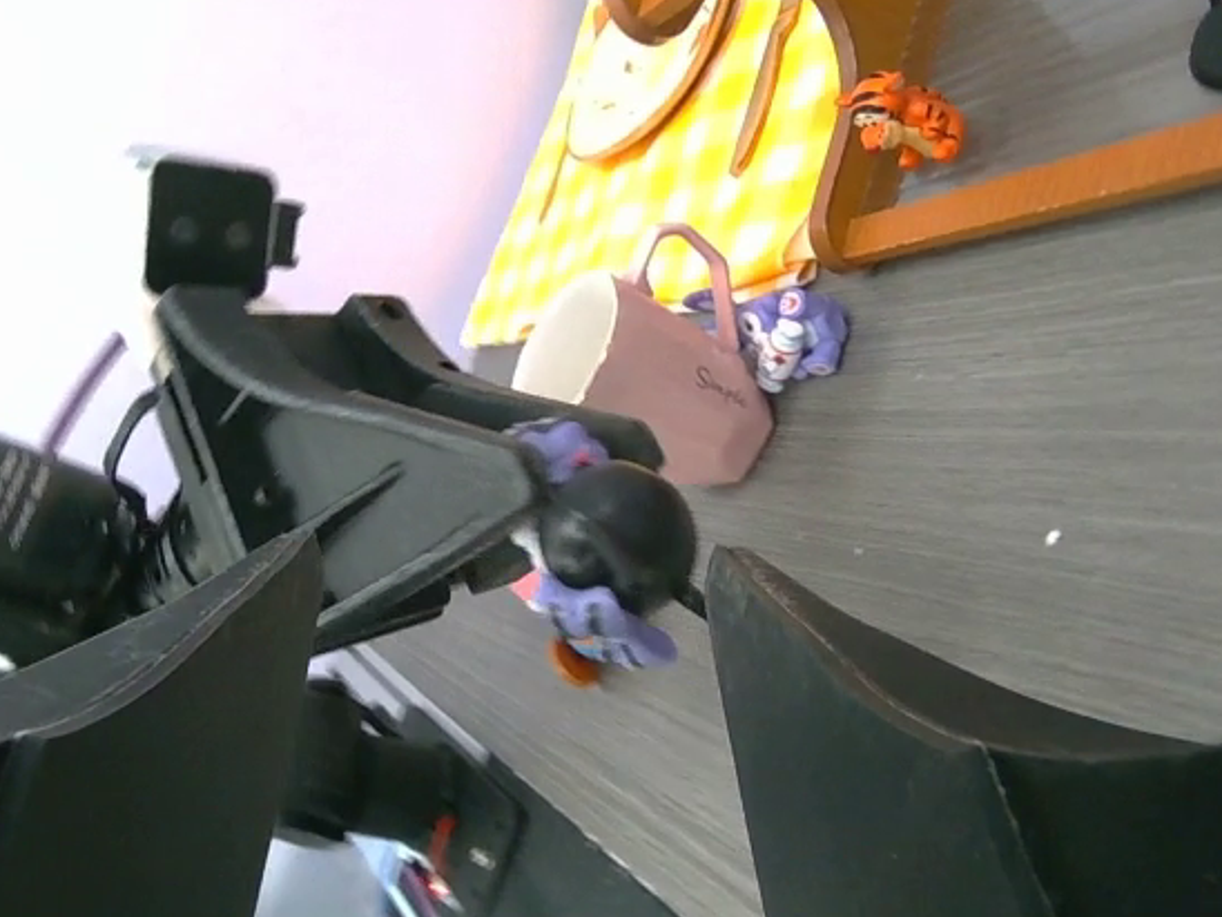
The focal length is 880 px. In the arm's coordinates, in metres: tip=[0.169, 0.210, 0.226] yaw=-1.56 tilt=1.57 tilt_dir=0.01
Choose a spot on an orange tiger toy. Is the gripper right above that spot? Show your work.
Orange tiger toy: at (902, 114)
Going straight down, the gripper lands at: (623, 608)
Error right in the picture: about 0.036 m
Error up in the picture: about 0.252 m
Picture right, in the arm's axes = (cos(yaw), sin(yaw)) = (cos(-1.56), sin(-1.56)) = (0.011, -1.000)
Picture up, in the arm's axes = (-sin(yaw), cos(yaw)) = (1.000, 0.011)
Move = error right * picture right + error up * picture up = 0.036 * (0.011, -1.000) + 0.252 * (1.000, 0.011) = (0.252, -0.033) m
Goal = tip + move = (0.169, 0.210) + (0.252, -0.033) = (0.421, 0.177) m
Distance to move = sqrt(0.252^2 + (-0.033)^2) = 0.254 m
Lined up (within 0.02 m)? 0.254 >= 0.02, so no
